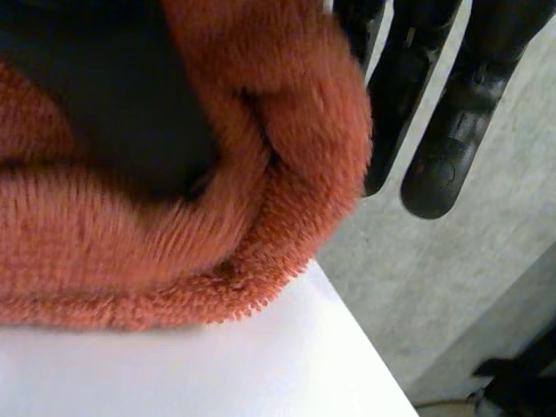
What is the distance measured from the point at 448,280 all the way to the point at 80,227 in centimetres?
92.1

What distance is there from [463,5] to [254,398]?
63.3cm

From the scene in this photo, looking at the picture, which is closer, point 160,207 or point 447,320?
point 160,207

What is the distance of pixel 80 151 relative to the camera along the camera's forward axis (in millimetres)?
88

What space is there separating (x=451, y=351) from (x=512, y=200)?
42.3 cm

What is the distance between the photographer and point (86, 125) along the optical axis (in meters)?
0.08

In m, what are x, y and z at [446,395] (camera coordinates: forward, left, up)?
(1.177, -0.447, -0.499)

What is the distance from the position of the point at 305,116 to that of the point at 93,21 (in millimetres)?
43

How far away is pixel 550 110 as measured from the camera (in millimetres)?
753

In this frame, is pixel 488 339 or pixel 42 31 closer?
pixel 42 31

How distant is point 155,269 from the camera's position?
10.0cm

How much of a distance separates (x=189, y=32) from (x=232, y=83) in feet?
0.04

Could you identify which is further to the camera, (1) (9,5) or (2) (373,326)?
(2) (373,326)

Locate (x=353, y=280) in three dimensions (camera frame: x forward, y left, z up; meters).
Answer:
(0.812, -0.136, -0.130)

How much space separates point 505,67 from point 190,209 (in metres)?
0.09

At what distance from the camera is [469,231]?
33.43 inches

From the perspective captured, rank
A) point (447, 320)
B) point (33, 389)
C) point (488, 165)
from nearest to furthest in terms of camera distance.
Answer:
point (33, 389) → point (488, 165) → point (447, 320)

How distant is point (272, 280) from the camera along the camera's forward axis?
0.11 metres

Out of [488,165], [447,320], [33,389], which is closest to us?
[33,389]

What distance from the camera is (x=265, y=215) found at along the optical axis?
106mm

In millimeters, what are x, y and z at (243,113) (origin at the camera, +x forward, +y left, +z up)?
(95, 7, 20)

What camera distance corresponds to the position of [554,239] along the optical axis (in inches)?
37.88

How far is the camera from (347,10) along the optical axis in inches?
5.23
